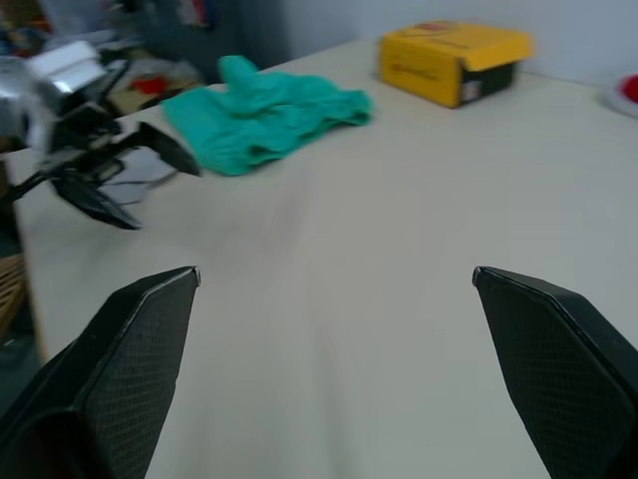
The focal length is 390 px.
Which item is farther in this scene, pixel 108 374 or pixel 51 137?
pixel 51 137

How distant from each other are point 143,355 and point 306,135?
20.32 inches

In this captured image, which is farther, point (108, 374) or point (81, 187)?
point (81, 187)

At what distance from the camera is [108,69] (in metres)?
0.297

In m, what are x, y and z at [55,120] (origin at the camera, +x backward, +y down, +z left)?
(-0.290, -0.085, 0.197)

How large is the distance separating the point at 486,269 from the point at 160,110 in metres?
0.741

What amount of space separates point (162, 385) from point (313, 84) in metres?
0.620

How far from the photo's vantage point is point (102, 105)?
1.010ft

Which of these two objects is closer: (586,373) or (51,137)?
(586,373)

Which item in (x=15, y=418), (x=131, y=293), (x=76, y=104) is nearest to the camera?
(x=15, y=418)

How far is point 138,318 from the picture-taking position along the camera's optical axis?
6.9 cm

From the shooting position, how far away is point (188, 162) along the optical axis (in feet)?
1.105

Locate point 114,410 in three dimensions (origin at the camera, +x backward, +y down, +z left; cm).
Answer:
(-6.0, 2.7, 3.2)

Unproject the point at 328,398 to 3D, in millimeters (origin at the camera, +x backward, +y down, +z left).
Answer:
(-251, 106, -7)

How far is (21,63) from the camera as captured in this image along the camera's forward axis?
277 millimetres

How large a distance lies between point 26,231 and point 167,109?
0.320m

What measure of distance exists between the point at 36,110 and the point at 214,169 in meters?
0.236

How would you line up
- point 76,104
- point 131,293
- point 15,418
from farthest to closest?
point 76,104, point 131,293, point 15,418

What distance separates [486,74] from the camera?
592 millimetres

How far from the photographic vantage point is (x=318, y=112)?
57.2 cm

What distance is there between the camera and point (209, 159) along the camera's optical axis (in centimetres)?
51.5

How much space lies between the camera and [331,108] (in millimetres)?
578

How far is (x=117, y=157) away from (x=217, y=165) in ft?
0.535
